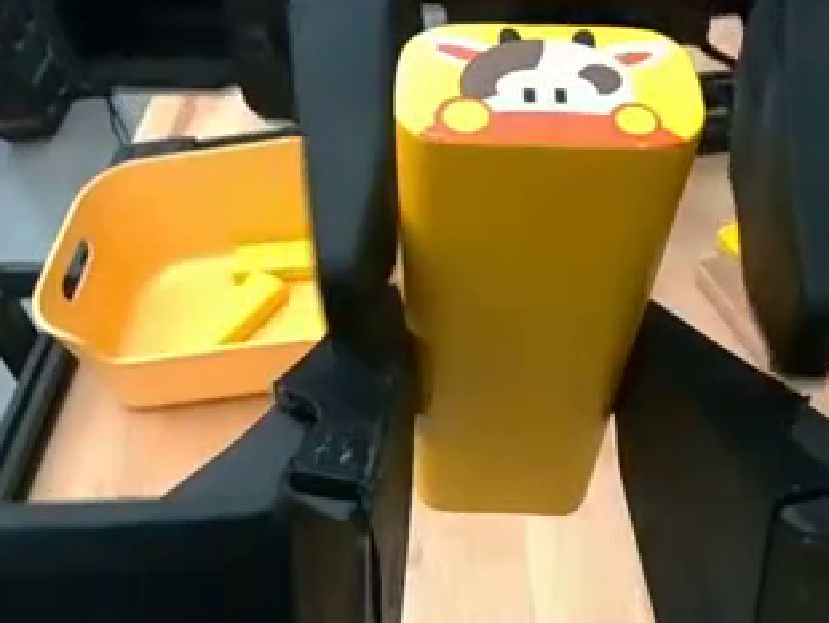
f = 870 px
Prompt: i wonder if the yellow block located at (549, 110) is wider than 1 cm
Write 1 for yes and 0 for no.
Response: 1

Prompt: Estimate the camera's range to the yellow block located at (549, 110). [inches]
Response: 3.0

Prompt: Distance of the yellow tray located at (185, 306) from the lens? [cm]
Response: 53.8

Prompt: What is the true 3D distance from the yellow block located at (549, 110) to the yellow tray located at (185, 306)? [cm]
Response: 49.9

